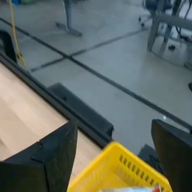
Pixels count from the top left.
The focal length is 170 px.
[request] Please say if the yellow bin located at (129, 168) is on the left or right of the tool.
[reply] right
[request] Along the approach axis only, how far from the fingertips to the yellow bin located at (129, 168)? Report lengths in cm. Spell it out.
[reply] nine centimetres
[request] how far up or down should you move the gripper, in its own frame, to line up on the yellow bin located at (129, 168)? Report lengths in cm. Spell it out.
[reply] down: twelve centimetres
